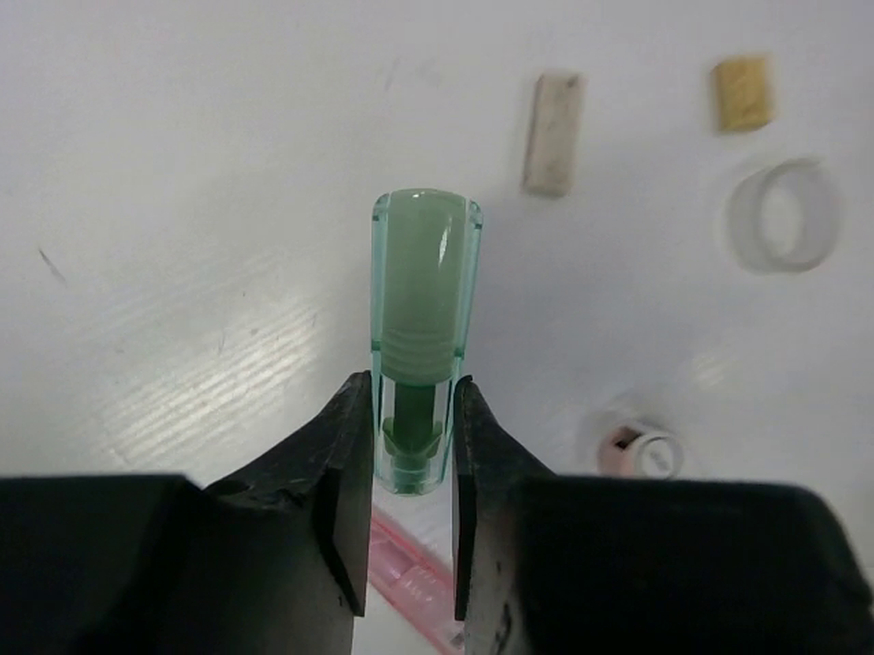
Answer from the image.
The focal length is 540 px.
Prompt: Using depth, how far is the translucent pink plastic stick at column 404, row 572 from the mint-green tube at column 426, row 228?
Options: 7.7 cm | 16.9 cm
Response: 16.9 cm

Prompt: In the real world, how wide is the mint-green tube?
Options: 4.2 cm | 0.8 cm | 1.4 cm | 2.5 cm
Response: 2.5 cm

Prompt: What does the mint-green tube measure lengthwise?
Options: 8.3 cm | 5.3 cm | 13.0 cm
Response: 8.3 cm

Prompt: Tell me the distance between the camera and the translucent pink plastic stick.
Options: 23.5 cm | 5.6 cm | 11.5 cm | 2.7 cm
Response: 23.5 cm

